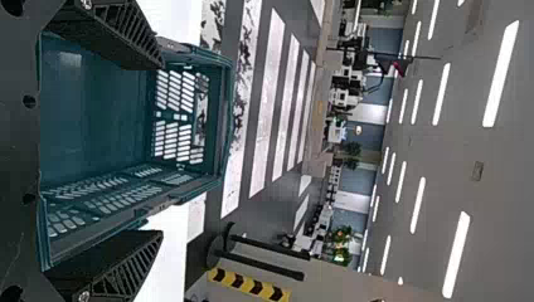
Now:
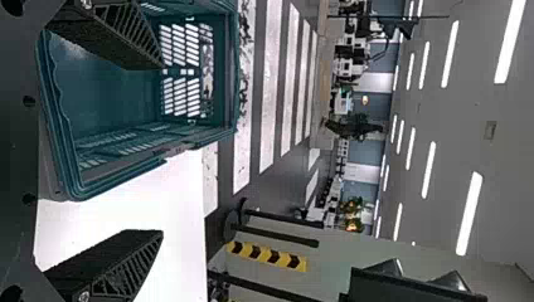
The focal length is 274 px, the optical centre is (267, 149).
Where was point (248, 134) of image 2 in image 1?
[241, 158]
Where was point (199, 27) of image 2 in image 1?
[196, 76]
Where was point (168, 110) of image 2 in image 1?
[157, 152]
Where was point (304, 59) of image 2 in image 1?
[301, 88]
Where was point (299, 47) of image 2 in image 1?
[297, 76]
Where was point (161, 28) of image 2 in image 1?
[159, 72]
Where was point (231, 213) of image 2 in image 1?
[216, 238]
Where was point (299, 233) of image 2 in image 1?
[284, 264]
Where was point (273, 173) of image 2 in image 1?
[263, 197]
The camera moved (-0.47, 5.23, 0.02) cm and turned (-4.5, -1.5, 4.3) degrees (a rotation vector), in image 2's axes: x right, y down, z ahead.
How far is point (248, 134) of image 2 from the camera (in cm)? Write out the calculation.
Same point in image 1: (241, 158)
Lens distortion: small
Without the rotation = (241, 158) rotated by (4.5, 1.5, -4.3) degrees = (248, 138)
Shift in y = 138 − 134 = 4 px, too small to triangulate
Depth ≈ 293.0 cm
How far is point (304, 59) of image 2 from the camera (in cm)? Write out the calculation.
Same point in image 1: (301, 88)
Lens distortion: small
Without the rotation = (301, 88) rotated by (4.5, 1.5, -4.3) degrees = (303, 62)
Shift in y = 62 − 59 = 3 px, too small to triangulate
Depth ≈ 503.1 cm
